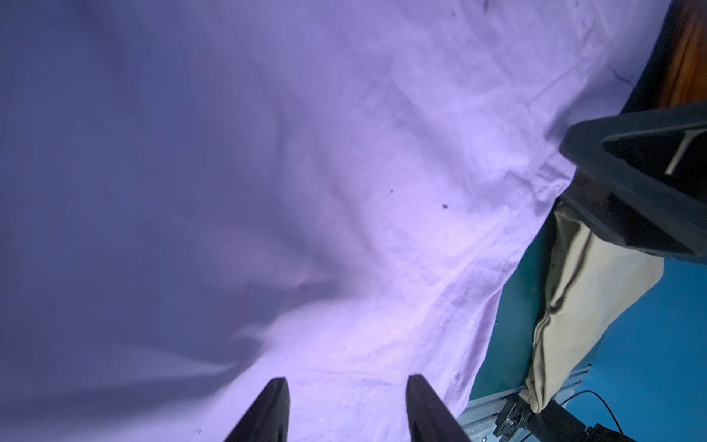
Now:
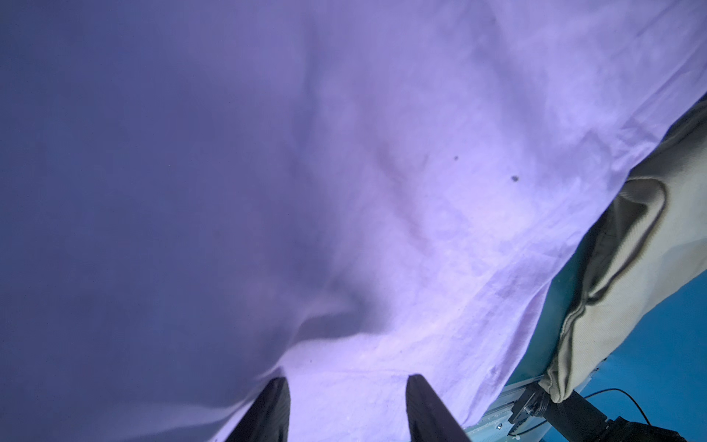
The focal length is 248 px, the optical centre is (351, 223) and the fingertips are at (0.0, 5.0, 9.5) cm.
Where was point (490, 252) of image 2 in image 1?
[439, 265]
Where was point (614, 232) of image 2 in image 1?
[562, 247]
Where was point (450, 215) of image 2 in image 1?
[396, 234]
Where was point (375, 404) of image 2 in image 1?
[348, 407]
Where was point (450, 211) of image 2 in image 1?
[395, 230]
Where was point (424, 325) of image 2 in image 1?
[387, 329]
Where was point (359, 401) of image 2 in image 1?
[332, 402]
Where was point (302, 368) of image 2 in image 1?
[279, 365]
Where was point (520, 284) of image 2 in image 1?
[471, 295]
